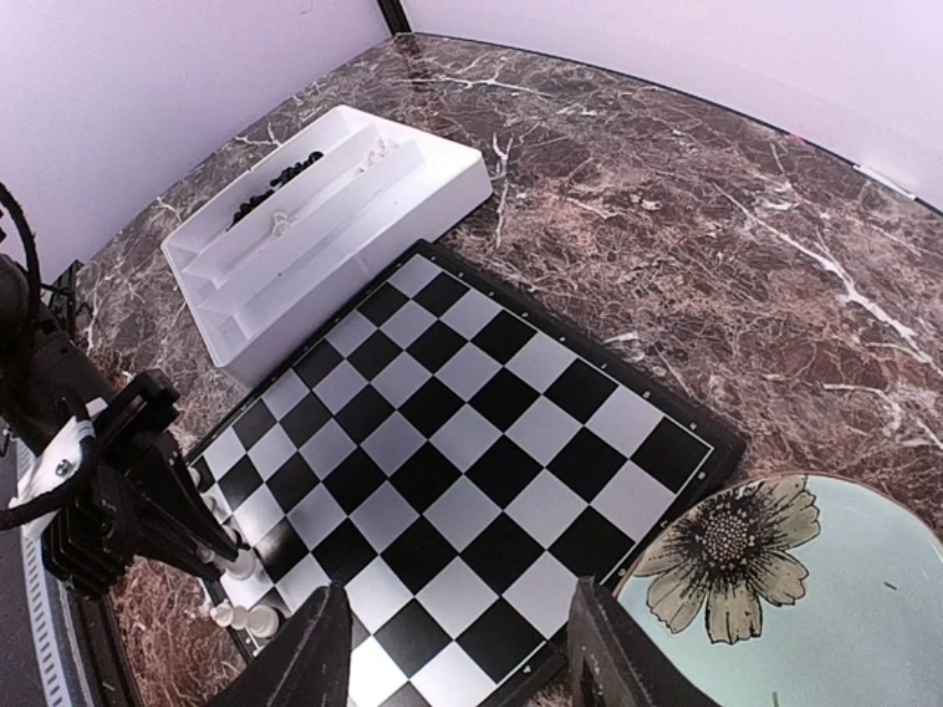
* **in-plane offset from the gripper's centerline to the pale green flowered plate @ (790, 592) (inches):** 6.3 to the right and 3.9 down
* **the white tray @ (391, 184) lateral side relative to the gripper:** left
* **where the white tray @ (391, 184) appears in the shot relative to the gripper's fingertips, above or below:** above
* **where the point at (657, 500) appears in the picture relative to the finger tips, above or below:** above
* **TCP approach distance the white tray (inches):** 17.1
